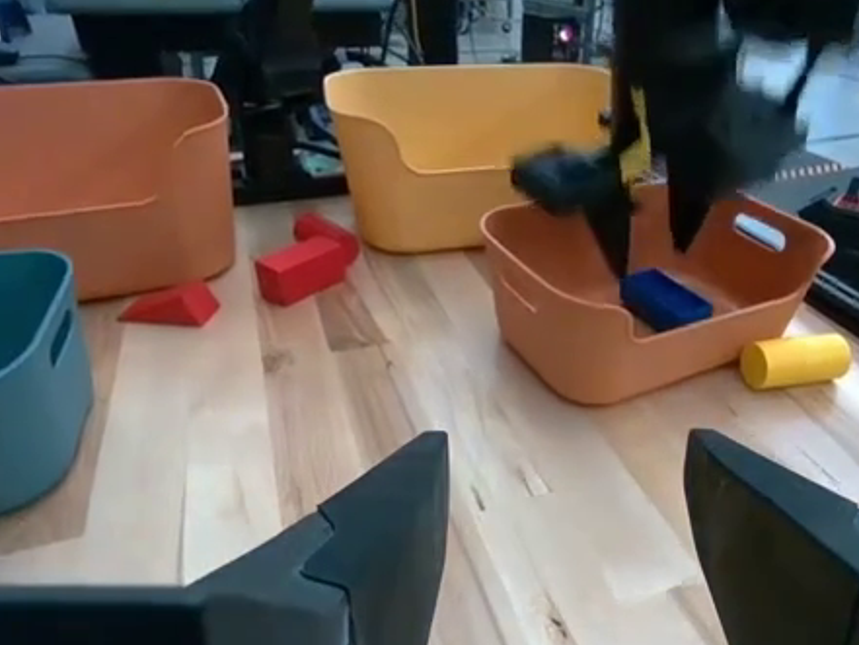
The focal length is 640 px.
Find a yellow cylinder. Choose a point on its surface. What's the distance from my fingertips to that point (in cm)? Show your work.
Where the fingertips would meet: pixel (564, 461), depth: about 10.9 cm
Yellow cylinder: pixel (793, 359), depth: about 39.4 cm
Forward = object depth - fingertip depth = 39.4 - 10.9 = 28.5 cm
Right of the fingertips: about 17.1 cm
Down from the fingertips: about -1.5 cm
Total distance = sqrt(forward^2 + right^2 + down^2) = sqrt(28.5^2 + 17.1^2 + (-1.5)^2) = 33.3 cm
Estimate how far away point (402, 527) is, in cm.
7.6
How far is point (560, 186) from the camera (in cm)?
34.5
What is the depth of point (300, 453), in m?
0.344
